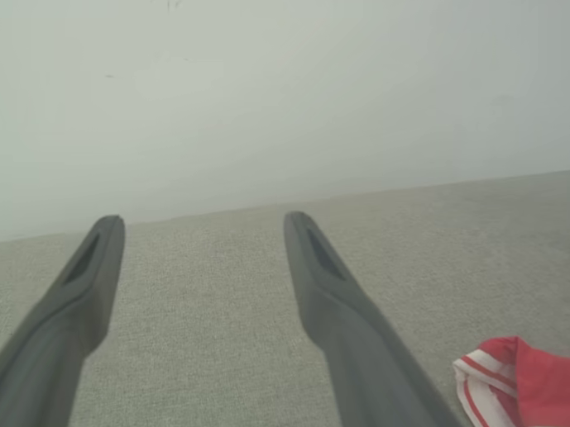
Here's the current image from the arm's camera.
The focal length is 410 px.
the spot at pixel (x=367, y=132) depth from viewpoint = 29 inches
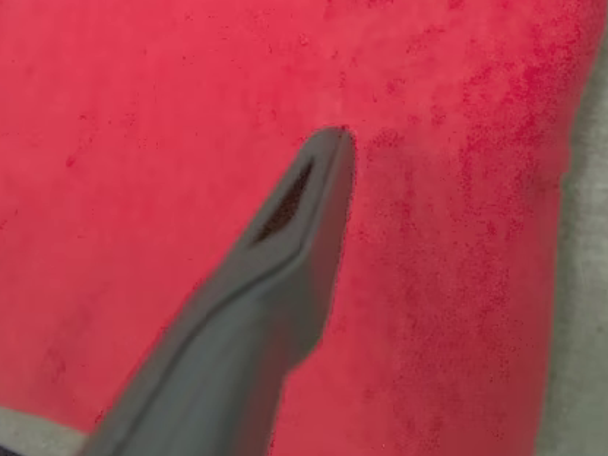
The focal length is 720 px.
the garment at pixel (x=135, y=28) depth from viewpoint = 6 inches
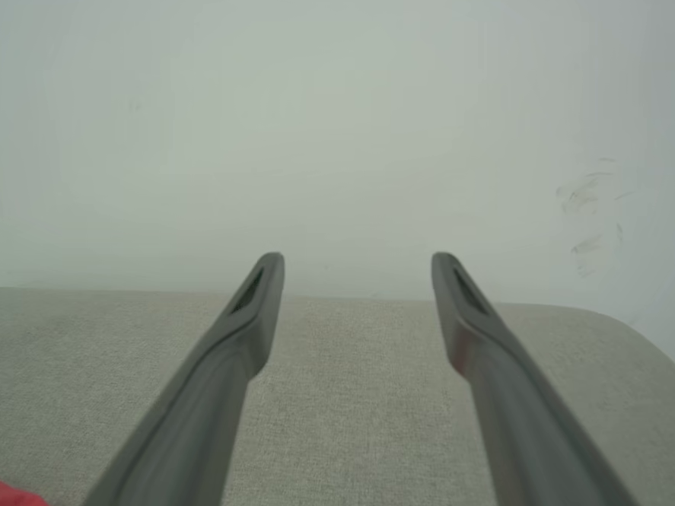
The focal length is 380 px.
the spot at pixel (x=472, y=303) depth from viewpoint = 3 inches
